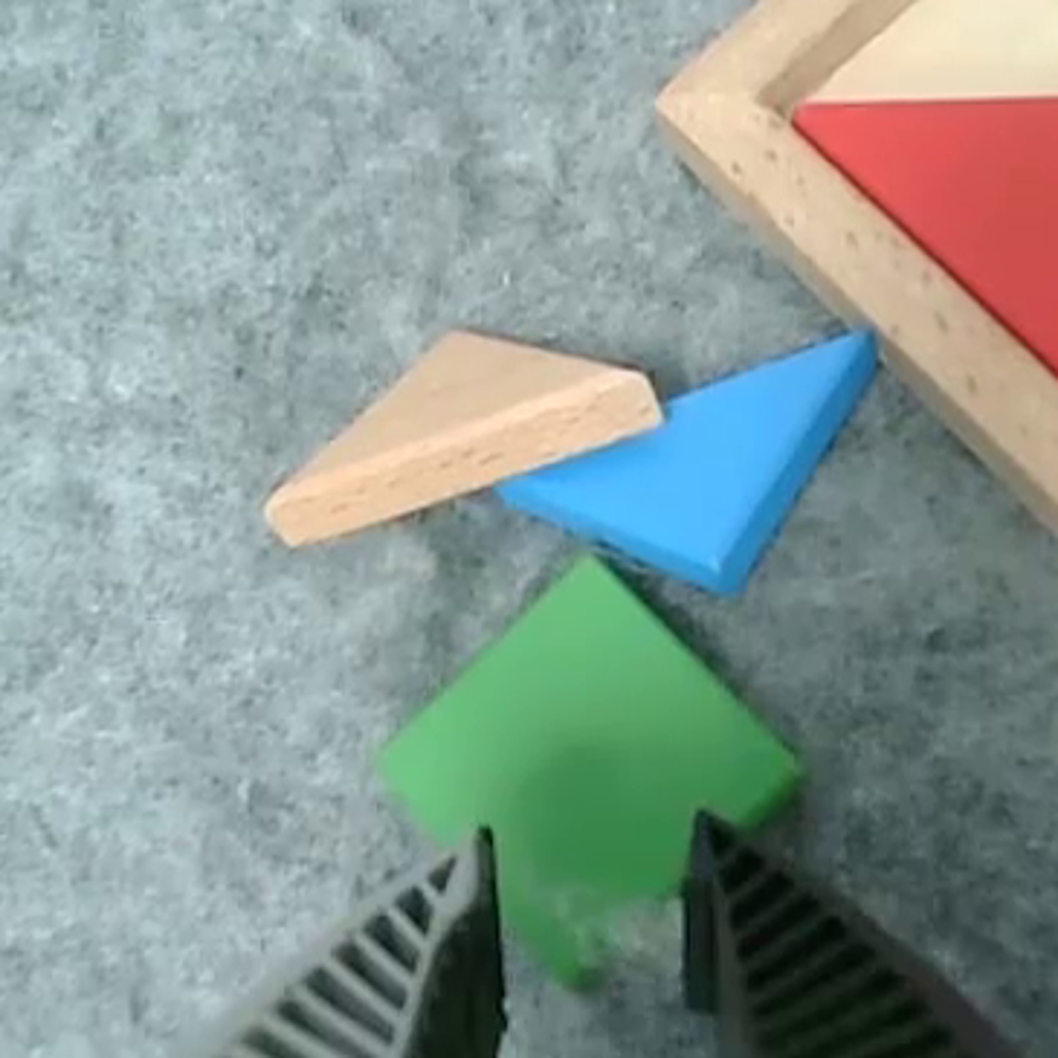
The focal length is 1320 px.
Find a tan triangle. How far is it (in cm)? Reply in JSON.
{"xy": [462, 439], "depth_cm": 13.7}
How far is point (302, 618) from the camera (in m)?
0.15
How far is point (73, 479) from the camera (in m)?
0.16
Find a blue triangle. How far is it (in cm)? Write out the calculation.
Pixel: (705, 465)
Edges: (675, 397), (758, 563)
Span in pixels = sqrt((758 - 675)^2 + (563 - 397)^2) = 186 px
Actual span ≈ 2.0 cm
Depth = focal length * actual span / span in pixels = 1320 * 2.0 / 186 = 14.2 cm
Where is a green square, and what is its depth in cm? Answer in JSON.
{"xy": [589, 743], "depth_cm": 13.4}
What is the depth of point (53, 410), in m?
0.16
